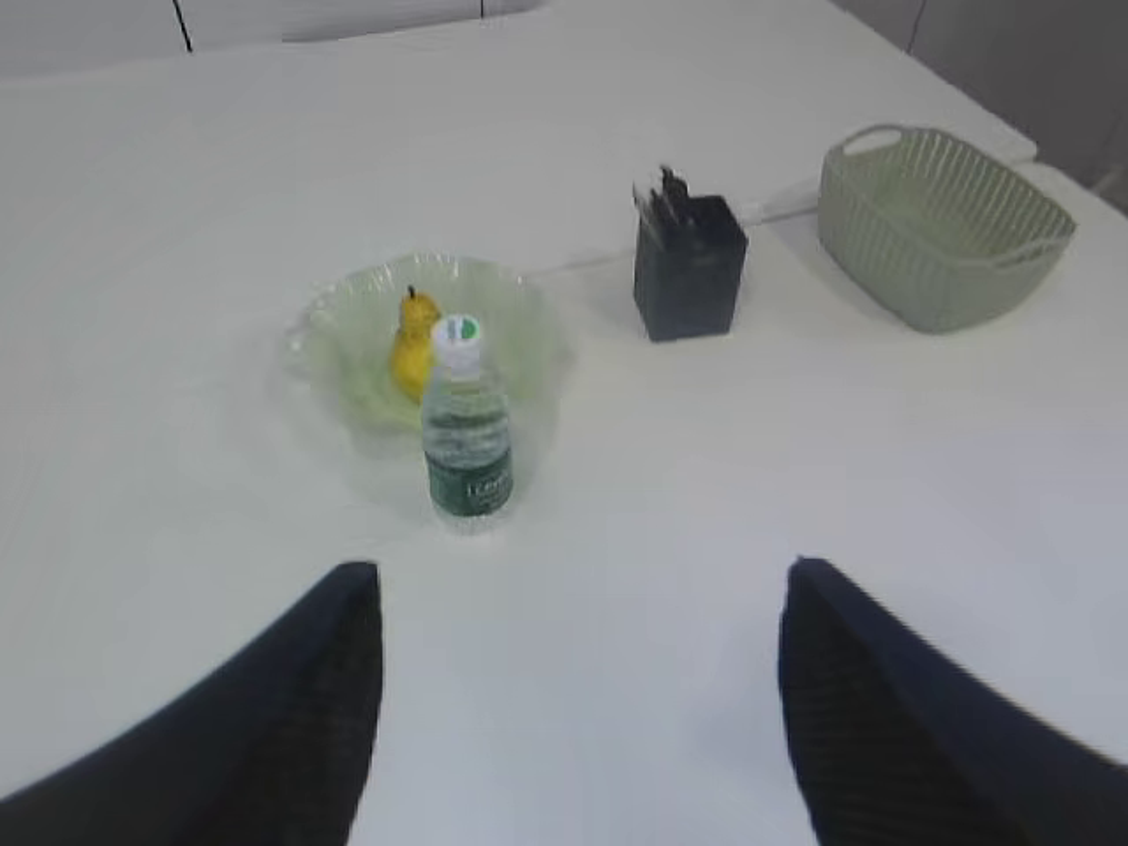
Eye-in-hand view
If the camera had to face the green basket at column 935, row 189 squarely, which way would it rotate, left or right?
right

When adding a border on one side to centre the green basket at column 935, row 189, which side is left without a border, right or left?
left

